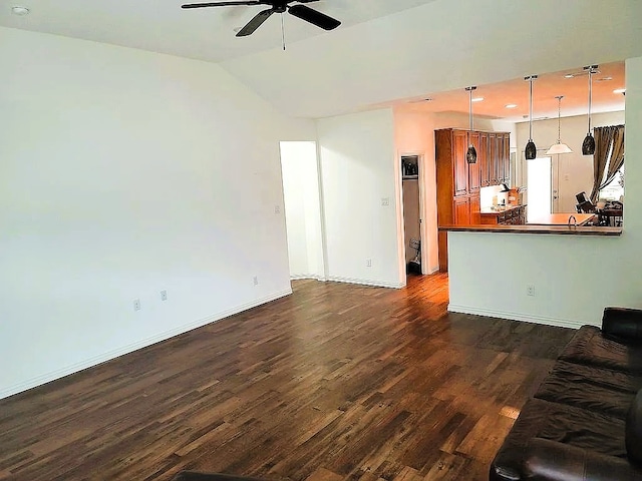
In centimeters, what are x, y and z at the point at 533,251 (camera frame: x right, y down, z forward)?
(228, 11, 496)

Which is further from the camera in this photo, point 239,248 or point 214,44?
point 239,248

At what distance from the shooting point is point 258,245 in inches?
245

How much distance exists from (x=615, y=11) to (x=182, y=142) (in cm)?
425

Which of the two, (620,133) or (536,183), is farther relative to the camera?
(536,183)

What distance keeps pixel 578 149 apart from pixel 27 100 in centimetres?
1047

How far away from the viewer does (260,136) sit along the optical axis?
6180 millimetres

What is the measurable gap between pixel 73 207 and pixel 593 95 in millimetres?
7285

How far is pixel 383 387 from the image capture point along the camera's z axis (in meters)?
3.69

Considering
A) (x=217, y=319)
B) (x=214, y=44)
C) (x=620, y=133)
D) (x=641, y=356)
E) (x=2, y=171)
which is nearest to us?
(x=641, y=356)

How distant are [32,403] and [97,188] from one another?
1.99 meters

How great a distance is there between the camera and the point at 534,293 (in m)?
5.01

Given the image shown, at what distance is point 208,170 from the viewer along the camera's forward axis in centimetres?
554

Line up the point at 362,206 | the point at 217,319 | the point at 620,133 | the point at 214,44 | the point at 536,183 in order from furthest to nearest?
the point at 536,183
the point at 620,133
the point at 362,206
the point at 217,319
the point at 214,44

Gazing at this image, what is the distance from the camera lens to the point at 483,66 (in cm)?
459

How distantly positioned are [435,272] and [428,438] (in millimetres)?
4888

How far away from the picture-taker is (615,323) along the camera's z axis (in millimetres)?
3344

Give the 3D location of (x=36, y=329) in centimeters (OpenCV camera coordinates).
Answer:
(-254, 79, 413)

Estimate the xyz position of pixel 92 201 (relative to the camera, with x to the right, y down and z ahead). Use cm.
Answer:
(-221, -37, 448)

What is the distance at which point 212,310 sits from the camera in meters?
5.70

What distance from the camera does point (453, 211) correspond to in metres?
7.40

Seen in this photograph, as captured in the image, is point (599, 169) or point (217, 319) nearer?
point (217, 319)

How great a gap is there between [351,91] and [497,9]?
2.13 metres
